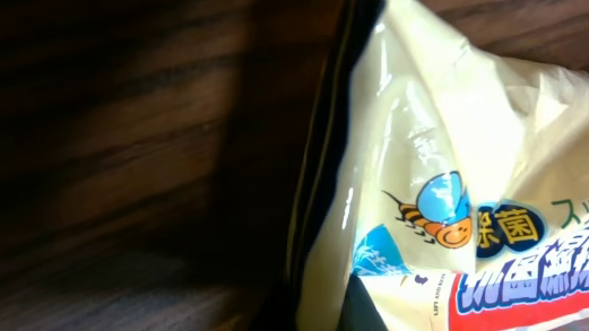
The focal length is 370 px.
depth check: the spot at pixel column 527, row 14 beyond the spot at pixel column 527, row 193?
No.

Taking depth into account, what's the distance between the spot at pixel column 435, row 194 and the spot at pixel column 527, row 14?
~45 mm.

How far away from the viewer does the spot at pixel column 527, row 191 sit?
~113 mm.

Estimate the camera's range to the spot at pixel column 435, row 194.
~89 mm.

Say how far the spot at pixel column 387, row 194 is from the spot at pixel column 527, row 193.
~57 mm.

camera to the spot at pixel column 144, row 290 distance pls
~73 mm.

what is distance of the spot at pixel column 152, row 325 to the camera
~81 mm.

